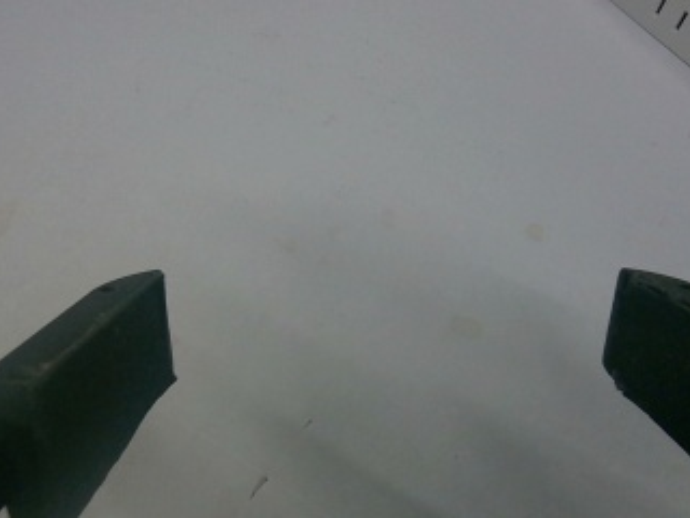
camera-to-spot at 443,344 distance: 13 cm.
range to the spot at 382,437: 12 cm.
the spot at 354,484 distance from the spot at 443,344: 4 cm.
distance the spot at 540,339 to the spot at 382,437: 5 cm.
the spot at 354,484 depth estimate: 11 cm.
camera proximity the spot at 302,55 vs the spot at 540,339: The spot at 540,339.
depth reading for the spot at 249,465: 12 cm.
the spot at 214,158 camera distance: 18 cm.
